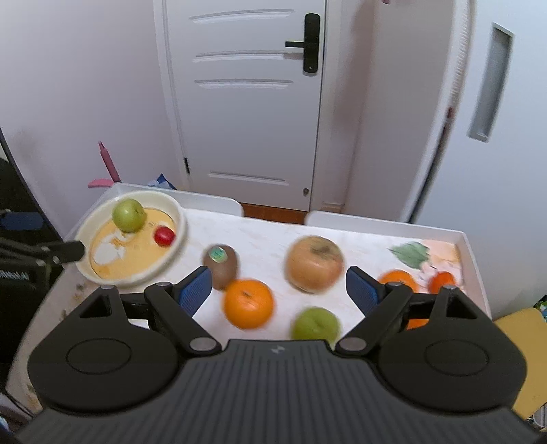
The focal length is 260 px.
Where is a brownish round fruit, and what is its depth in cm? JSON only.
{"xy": [315, 263], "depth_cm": 28.5}
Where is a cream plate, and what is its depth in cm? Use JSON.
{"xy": [181, 219], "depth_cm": 37.2}
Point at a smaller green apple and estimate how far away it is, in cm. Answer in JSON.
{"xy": [316, 324], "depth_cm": 23.9}
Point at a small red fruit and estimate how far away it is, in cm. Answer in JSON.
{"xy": [164, 236], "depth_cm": 35.2}
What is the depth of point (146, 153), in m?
1.161
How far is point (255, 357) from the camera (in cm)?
5.3
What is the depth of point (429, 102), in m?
0.328
